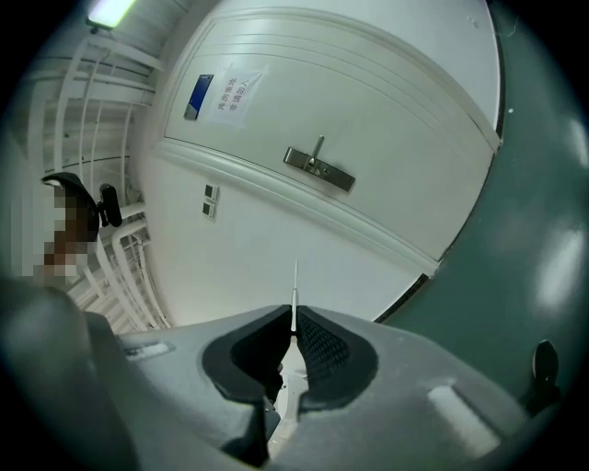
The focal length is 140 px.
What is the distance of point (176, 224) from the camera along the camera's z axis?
814mm

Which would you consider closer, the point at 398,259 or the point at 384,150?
the point at 384,150

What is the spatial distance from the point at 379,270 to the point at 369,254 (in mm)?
144

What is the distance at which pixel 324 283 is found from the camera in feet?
2.69

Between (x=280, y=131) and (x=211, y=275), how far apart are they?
105.0 cm

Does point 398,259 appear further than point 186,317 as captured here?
No

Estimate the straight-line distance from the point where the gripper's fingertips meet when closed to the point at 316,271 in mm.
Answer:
719

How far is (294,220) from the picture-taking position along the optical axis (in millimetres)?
692

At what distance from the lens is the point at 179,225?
2.671 ft

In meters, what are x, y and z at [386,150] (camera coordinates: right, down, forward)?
(0.409, -0.380, 0.499)

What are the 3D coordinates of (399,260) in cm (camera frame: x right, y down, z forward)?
(59.1, 14.4, 67.4)

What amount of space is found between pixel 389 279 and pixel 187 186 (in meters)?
1.36

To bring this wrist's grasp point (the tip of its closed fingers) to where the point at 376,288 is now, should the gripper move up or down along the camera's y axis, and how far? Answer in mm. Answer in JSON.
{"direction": "down", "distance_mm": 287}

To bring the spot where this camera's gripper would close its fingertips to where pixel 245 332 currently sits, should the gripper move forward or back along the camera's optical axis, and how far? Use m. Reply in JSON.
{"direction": "back", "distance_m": 0.045}

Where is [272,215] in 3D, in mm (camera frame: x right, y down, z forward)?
(-114, -100, 697)

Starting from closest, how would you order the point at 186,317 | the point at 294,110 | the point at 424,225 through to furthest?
the point at 294,110 < the point at 424,225 < the point at 186,317

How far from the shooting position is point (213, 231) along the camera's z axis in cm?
78.8

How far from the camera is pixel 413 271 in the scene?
704 mm

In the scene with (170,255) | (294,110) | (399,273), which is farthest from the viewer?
(170,255)

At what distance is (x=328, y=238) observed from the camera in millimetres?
704

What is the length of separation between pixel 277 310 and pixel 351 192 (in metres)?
0.63

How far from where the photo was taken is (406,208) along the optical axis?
0.58 m

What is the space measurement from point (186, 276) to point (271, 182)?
1119 millimetres

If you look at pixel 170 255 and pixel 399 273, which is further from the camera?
pixel 170 255

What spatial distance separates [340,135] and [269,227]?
555 millimetres

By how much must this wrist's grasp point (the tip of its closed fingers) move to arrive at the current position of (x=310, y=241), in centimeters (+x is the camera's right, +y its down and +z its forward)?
(8.7, -2.1, 61.8)

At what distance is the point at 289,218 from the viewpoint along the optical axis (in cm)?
69.1
